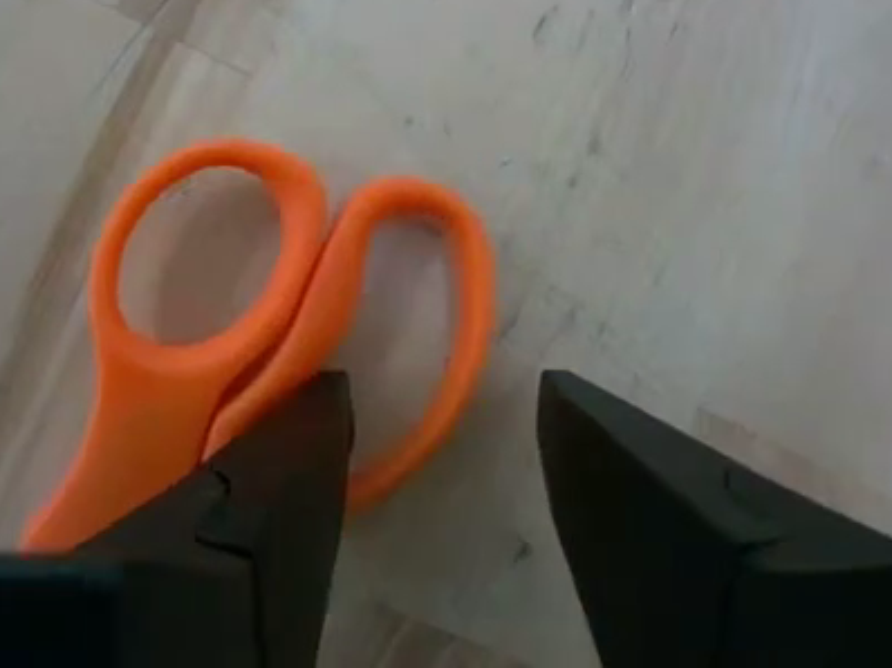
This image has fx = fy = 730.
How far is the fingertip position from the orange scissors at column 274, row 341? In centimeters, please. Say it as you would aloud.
Three centimetres
